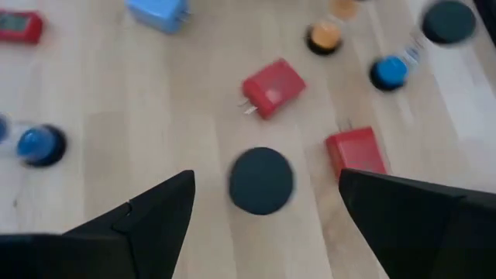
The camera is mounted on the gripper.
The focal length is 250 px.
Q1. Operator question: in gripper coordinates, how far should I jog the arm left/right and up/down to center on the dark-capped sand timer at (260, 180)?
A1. Left 0.1 centimeters, then down 3.1 centimeters.

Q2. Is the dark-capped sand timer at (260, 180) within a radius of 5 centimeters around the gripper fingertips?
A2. No.

